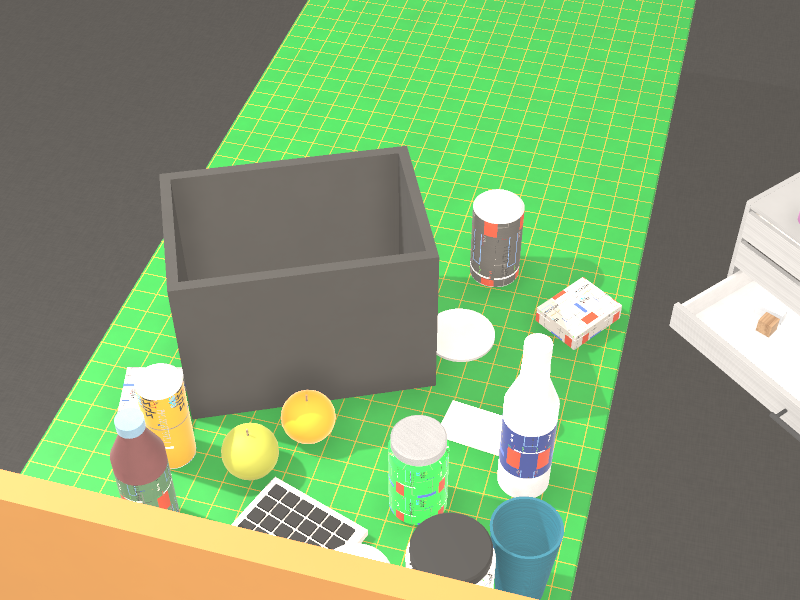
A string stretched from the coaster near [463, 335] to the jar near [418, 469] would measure 0.31 m.
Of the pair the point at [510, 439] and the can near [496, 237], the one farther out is the can near [496, 237].
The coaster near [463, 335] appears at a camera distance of 1.59 m.
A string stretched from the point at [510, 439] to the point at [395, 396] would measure 0.21 m.
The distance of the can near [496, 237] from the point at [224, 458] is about 0.45 m.
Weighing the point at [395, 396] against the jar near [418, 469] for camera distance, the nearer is the jar near [418, 469].
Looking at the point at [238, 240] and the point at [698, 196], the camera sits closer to the point at [238, 240].
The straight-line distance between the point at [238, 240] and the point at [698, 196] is 1.85 m.
